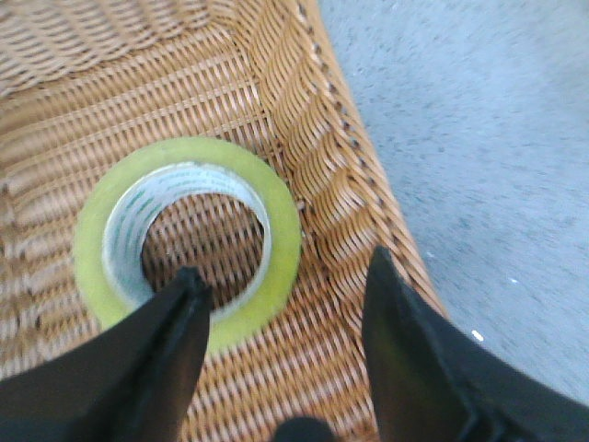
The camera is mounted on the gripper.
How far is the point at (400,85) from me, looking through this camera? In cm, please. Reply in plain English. Its depth is about 31.0 centimeters.
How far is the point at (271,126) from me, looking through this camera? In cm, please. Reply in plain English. Its depth is about 29.1 centimeters.
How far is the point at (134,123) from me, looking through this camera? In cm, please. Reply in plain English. Its depth is about 29.1 centimeters.
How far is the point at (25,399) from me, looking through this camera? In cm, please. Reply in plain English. Its depth is about 6.3 centimeters.
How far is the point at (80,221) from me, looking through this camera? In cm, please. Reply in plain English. Its depth is about 22.5 centimeters.
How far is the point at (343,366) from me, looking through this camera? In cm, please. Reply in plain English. Its depth is about 25.7 centimeters.
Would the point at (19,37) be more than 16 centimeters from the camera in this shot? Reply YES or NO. YES
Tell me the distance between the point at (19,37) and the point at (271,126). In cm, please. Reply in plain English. 15.7 centimeters or so.
